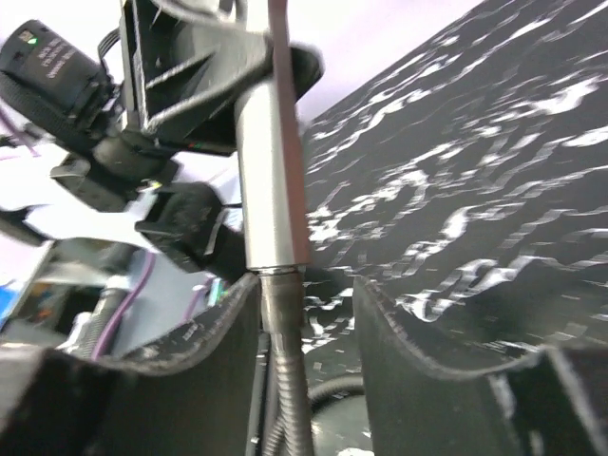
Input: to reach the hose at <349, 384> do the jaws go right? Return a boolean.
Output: True
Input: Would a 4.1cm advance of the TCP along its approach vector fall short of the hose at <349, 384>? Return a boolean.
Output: False
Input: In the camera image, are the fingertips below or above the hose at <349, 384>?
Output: Above
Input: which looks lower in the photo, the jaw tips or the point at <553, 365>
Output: The point at <553, 365>
